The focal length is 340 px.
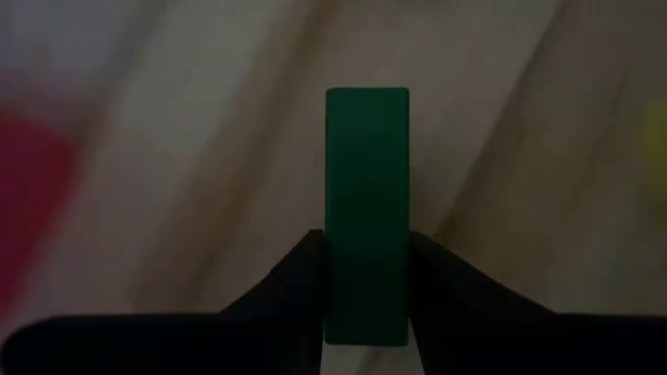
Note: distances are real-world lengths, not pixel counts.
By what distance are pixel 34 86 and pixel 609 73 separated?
23.9cm

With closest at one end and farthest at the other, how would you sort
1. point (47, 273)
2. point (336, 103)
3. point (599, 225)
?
point (336, 103), point (599, 225), point (47, 273)

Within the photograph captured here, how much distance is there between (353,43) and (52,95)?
0.136 meters

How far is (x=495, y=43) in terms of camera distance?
129 millimetres

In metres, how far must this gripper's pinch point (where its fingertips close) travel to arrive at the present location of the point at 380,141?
0.036

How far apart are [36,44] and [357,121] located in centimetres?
16.0

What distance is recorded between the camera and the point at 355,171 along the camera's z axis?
3.80 inches

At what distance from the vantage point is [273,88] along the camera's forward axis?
13.8cm

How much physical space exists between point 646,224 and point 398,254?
96 mm

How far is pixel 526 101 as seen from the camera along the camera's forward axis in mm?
127

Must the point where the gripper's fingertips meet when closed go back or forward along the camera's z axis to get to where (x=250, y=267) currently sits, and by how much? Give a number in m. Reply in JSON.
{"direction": "forward", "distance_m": 0.024}

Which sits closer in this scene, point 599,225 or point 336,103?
point 336,103

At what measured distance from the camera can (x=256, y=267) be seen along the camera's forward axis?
0.437 ft

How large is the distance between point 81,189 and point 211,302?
0.076 m

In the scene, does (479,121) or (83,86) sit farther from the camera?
(83,86)

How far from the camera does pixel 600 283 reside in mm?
119

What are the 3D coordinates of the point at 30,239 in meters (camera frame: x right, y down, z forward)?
(-0.132, 0.021, 0.145)

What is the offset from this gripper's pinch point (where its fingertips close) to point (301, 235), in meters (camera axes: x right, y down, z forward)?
(-0.023, -0.002, 0.023)

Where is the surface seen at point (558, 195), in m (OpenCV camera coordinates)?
(0.082, 0.002, 0.123)

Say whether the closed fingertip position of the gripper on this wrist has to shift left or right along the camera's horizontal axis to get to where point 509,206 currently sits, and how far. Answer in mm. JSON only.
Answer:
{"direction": "right", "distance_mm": 54}

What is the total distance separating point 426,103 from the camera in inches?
5.14

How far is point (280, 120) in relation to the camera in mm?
137

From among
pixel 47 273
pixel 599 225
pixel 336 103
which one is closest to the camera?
pixel 336 103

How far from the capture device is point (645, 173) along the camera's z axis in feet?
0.393

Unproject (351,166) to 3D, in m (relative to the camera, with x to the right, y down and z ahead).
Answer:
(0.005, -0.007, 0.097)

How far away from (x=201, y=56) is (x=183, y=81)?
0.013m

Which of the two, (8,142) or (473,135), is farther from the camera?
(8,142)
